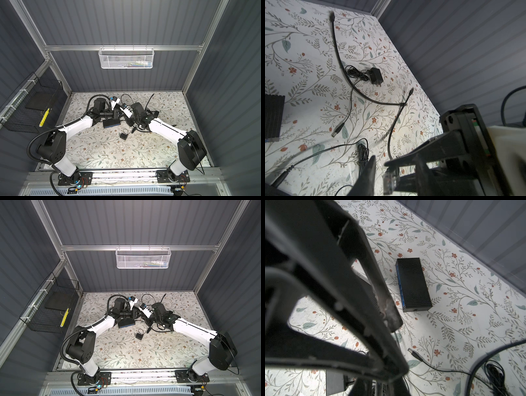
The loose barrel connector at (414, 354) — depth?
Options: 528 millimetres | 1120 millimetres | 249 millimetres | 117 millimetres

249 millimetres

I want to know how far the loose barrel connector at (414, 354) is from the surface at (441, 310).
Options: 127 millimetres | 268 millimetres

127 millimetres

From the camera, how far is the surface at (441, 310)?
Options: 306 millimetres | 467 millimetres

306 millimetres

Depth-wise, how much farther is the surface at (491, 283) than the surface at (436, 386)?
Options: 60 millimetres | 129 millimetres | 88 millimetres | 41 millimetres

129 millimetres

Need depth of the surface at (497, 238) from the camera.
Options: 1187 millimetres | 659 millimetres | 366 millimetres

366 millimetres

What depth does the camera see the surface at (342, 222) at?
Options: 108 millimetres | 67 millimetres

67 millimetres

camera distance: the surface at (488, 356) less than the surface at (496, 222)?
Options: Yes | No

Yes

